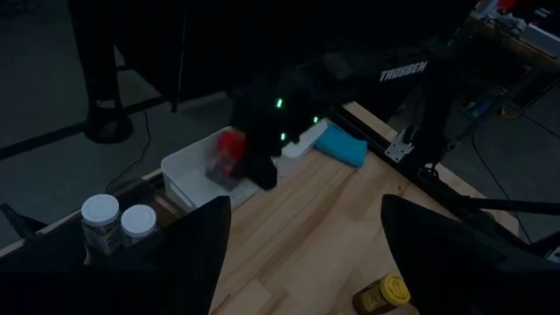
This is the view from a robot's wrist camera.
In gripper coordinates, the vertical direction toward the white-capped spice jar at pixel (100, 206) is down.
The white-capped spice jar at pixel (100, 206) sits 38 centimeters from the gripper's fingertips.
